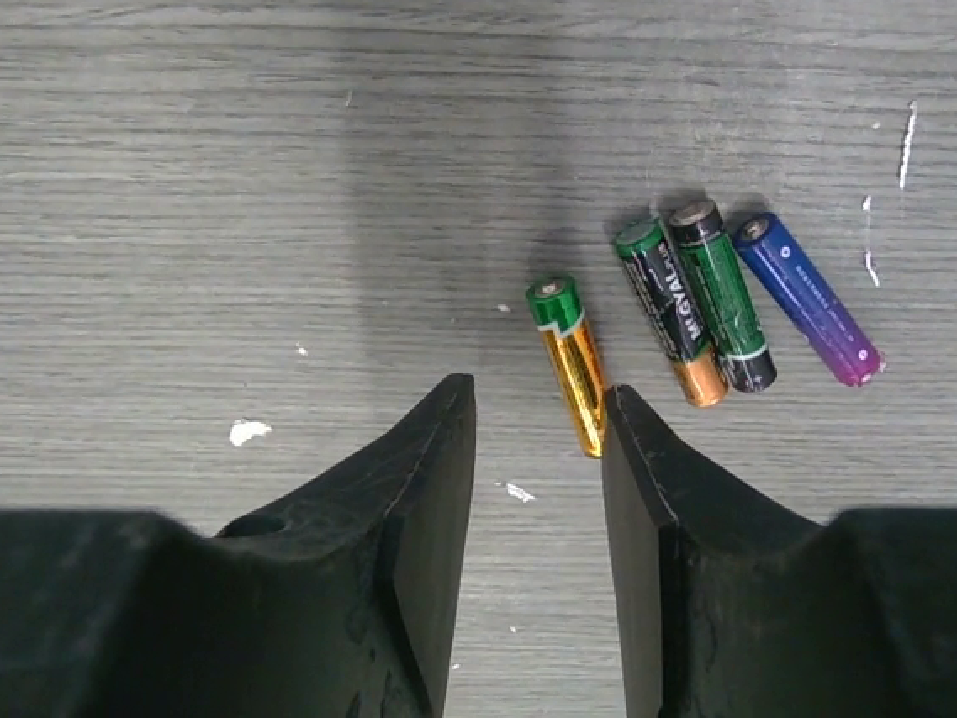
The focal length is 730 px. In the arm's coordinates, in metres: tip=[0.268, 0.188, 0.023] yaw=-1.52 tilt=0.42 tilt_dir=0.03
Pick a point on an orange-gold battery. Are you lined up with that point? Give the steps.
Orange-gold battery: pixel (572, 375)
Going straight down, the gripper lands at: (536, 366)
Gap right in the picture: about 0.008 m
Gap up in the picture: about 0.002 m
Picture right, in the arm's axes = (cos(yaw), sin(yaw)) = (cos(-1.52), sin(-1.52)) = (0.051, -0.999)
Picture up, in the arm's axes = (-sin(yaw), cos(yaw)) = (0.999, 0.051)
Move = gap right * picture right + gap up * picture up = 0.008 * (0.051, -0.999) + 0.002 * (0.999, 0.051) = (0.002, -0.008) m
New position = tip + move = (0.268, 0.188) + (0.002, -0.008) = (0.270, 0.180) m
Length of the move = sqrt(0.002^2 + (-0.008)^2) = 0.008 m
Lined up (within 0.02 m)? 0.008 < 0.02, so yes
